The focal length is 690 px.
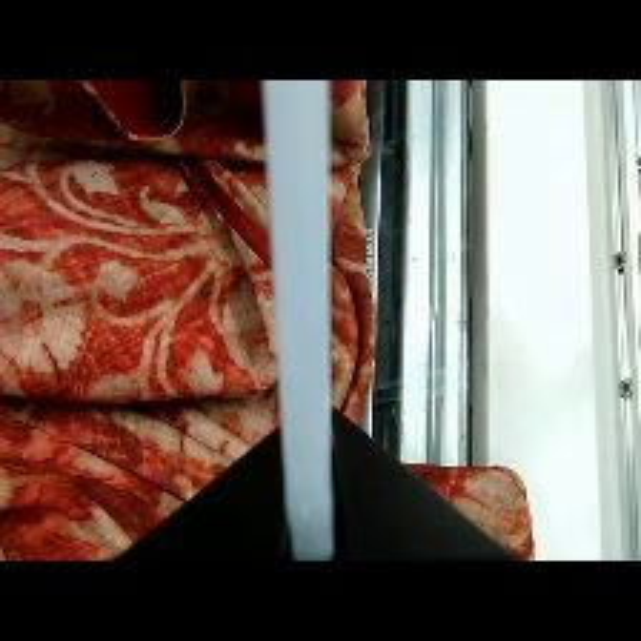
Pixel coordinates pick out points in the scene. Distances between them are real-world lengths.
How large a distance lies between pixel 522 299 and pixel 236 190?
0.16 m

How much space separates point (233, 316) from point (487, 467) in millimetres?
143

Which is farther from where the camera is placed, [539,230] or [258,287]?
[539,230]

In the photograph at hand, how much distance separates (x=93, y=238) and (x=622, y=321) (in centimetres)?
27.0

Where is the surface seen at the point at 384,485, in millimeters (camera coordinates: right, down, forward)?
(10, 18, 80)

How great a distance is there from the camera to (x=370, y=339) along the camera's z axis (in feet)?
1.01

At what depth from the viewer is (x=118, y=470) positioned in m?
0.26

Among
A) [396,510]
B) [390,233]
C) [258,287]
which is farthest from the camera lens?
[390,233]

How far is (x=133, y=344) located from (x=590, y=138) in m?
0.28

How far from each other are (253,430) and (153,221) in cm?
9.6

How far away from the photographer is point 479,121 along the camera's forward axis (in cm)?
38.2

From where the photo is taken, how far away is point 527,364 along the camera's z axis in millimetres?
351

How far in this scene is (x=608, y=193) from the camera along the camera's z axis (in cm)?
38.1

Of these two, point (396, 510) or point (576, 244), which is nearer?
point (396, 510)

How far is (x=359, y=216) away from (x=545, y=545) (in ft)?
0.60

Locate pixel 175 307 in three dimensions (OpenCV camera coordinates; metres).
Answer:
(-0.048, -0.009, 0.269)

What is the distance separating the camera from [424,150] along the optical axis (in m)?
0.38

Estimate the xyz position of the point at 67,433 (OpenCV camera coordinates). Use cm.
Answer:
(-8.9, 3.9, 26.5)

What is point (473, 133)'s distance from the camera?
0.38m

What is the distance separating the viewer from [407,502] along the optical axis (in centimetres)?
7.6

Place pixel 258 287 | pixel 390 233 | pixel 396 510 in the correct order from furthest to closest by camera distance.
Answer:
pixel 390 233 → pixel 258 287 → pixel 396 510

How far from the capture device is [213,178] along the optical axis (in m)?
0.29

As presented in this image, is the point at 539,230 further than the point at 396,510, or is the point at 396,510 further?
the point at 539,230
